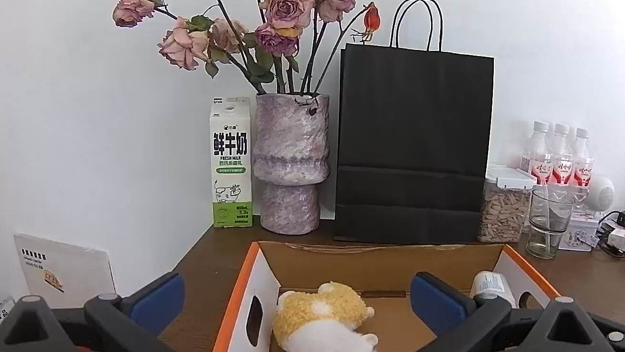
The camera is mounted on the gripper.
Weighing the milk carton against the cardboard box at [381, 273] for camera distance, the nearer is the cardboard box.
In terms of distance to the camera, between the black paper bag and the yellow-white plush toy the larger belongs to the black paper bag.
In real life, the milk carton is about 232 mm long.
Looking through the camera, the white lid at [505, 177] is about 545 mm away.
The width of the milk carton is 68 mm.
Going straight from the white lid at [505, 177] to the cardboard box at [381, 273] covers 310 mm.
